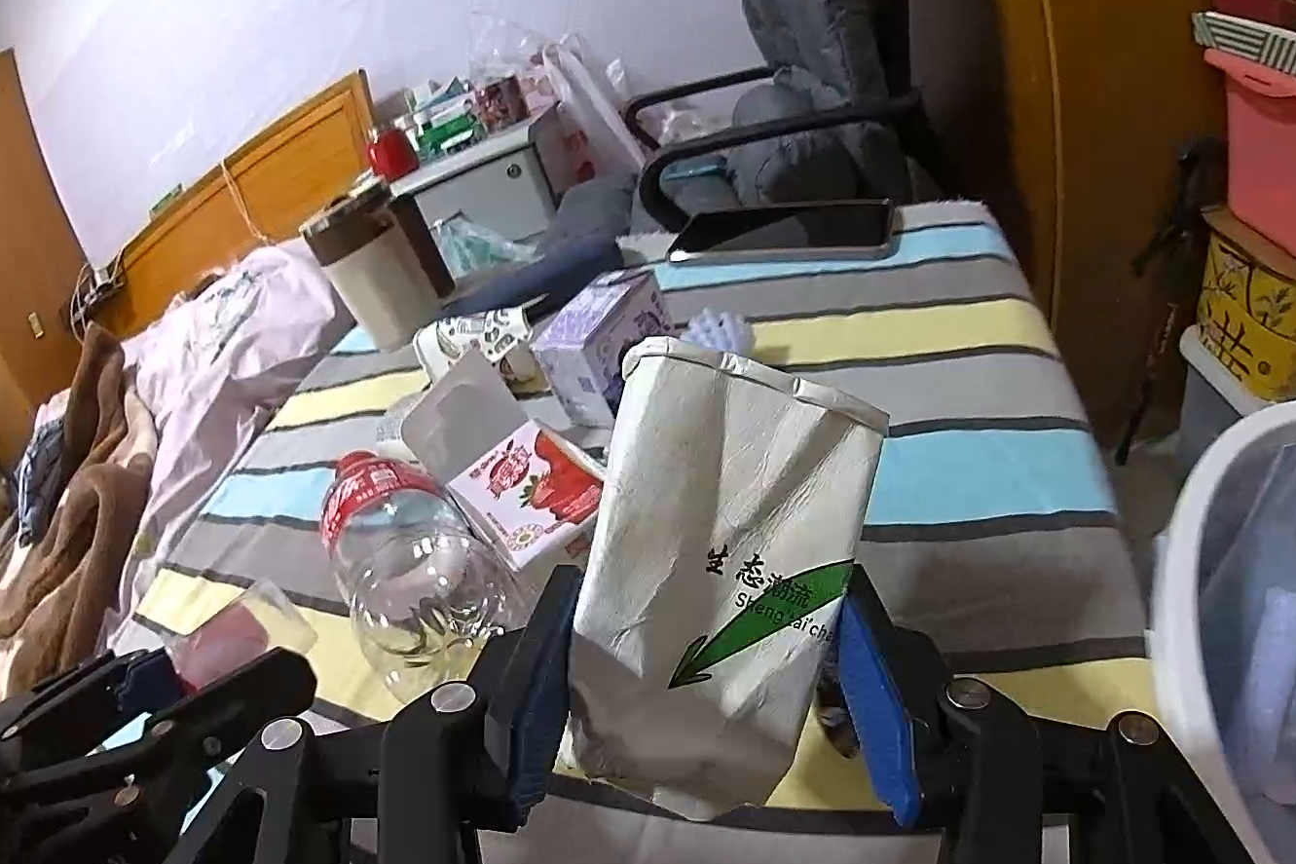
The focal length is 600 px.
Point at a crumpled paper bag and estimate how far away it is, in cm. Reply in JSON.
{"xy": [726, 548], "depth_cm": 10.1}
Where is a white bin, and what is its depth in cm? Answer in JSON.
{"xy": [1194, 529], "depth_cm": 15.2}
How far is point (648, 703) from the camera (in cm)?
9.8
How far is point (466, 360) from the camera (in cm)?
26.5
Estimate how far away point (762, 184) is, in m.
0.54
